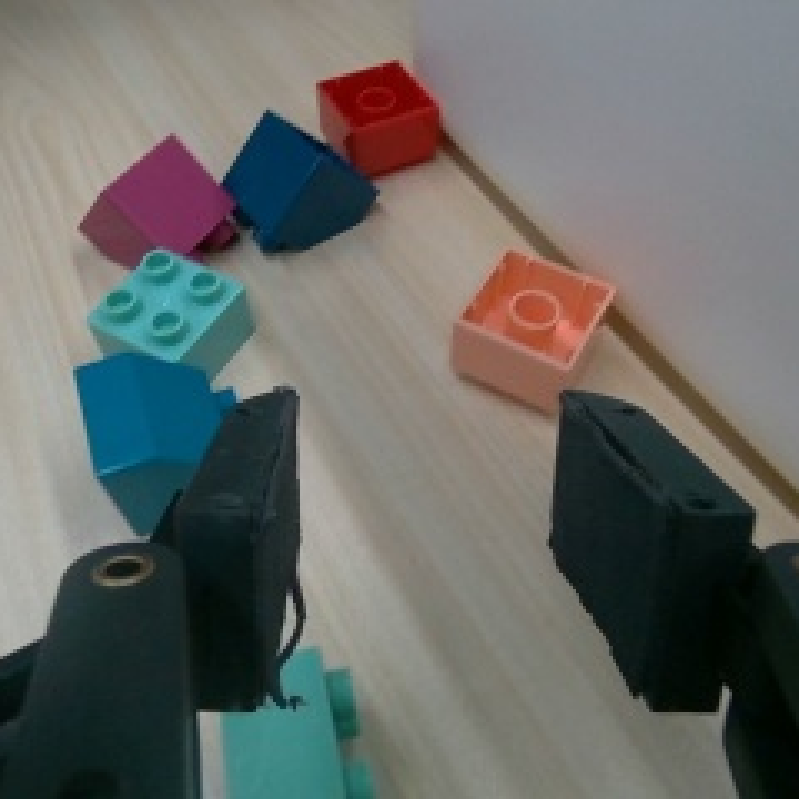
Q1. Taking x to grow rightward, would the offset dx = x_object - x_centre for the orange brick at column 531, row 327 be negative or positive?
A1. Positive

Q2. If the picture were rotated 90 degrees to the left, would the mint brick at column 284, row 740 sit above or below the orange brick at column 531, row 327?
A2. Below

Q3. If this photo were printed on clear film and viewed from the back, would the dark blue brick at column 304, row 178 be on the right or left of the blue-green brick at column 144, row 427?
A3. Left

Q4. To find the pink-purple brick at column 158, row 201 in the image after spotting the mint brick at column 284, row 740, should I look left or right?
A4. Left

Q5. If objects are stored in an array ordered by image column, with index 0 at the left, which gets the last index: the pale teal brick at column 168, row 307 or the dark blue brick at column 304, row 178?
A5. The dark blue brick

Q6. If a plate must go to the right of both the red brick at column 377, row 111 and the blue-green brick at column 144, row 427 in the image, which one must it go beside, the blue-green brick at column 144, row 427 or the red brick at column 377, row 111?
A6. The red brick

